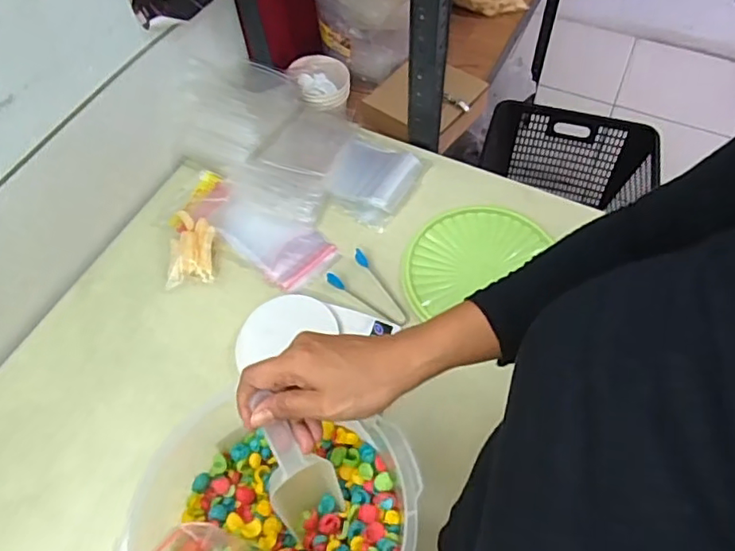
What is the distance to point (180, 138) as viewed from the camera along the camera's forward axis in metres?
0.799

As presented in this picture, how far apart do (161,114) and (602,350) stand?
2.194 ft

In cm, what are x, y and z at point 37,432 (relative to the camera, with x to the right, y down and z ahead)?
(-36.8, 17.4, 66.9)

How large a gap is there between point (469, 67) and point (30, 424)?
2.871 feet

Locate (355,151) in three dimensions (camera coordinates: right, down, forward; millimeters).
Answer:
(-16, -181, 825)

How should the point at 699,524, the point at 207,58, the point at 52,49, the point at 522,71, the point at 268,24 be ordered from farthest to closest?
the point at 522,71
the point at 268,24
the point at 207,58
the point at 52,49
the point at 699,524

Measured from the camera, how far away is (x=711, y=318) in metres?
0.237

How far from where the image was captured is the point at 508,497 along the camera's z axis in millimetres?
273

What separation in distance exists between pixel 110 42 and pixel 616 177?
126.4 centimetres

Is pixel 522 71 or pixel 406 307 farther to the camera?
pixel 522 71

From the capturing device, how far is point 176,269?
0.739m

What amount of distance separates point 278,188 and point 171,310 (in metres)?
0.203

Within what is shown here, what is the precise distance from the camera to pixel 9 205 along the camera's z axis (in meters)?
0.629

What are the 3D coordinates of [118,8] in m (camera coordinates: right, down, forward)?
(-0.279, -0.301, 0.639)

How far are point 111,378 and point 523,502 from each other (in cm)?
56.7

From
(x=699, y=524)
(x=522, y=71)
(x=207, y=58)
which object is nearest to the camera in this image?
(x=699, y=524)

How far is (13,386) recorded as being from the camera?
0.700 meters

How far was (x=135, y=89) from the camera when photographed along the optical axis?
2.328ft

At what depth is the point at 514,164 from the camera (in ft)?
5.000

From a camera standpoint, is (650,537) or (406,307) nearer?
(650,537)

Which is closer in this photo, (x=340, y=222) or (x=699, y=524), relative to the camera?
(x=699, y=524)

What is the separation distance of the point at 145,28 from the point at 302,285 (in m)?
0.360

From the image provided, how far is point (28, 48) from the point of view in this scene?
1.877 ft
